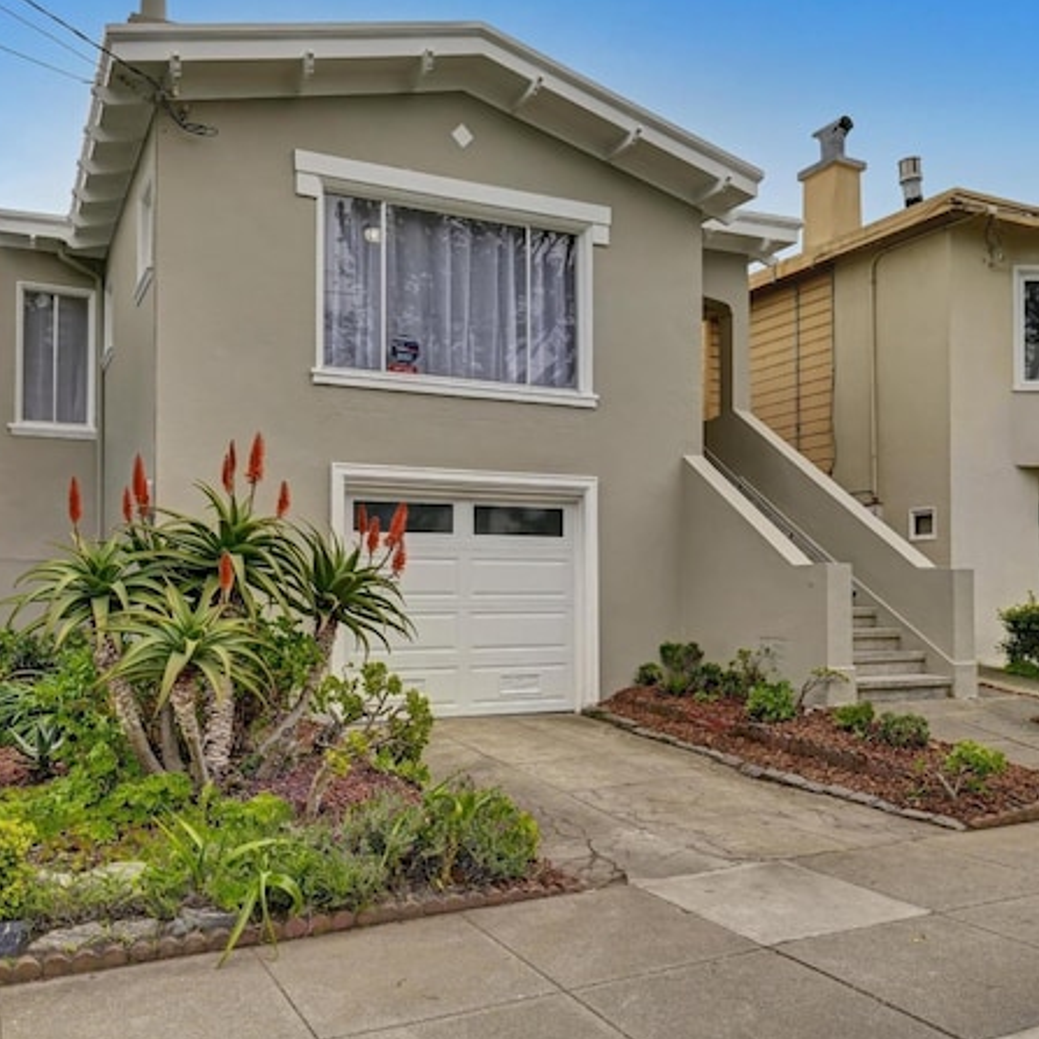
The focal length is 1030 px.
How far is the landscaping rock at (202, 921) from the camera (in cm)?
421.1
